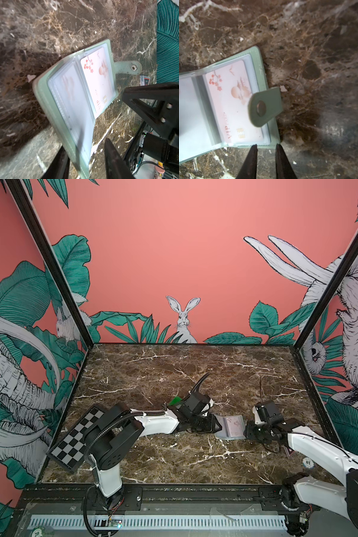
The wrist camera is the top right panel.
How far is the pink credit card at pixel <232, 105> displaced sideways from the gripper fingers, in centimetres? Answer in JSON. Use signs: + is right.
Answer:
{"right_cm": -3.8}
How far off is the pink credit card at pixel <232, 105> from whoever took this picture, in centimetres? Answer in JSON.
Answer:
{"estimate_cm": 11.8}
